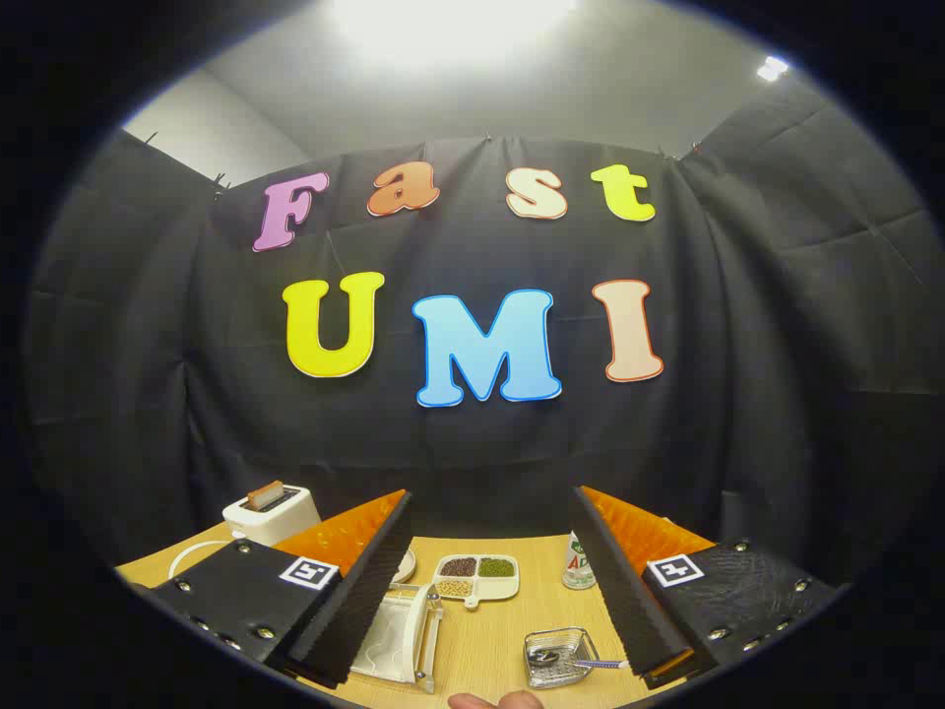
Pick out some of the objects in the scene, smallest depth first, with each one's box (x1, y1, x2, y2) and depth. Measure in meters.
- white can: [561, 532, 596, 590]; 0.399 m
- bread slice: [245, 481, 284, 511]; 0.425 m
- white divided tray: [432, 554, 520, 610]; 0.429 m
- white toaster: [222, 484, 321, 547]; 0.472 m
- colourful foam letter: [283, 272, 385, 378]; 0.732 m
- colourful foam letter: [253, 172, 330, 252]; 0.751 m
- colourful foam letter: [412, 290, 561, 407]; 0.752 m
- colourful foam letter: [592, 280, 663, 382]; 0.755 m
- colourful foam letter: [367, 161, 440, 217]; 0.768 m
- colourful foam letter: [506, 167, 568, 220]; 0.772 m
- colourful foam letter: [591, 164, 656, 222]; 0.777 m

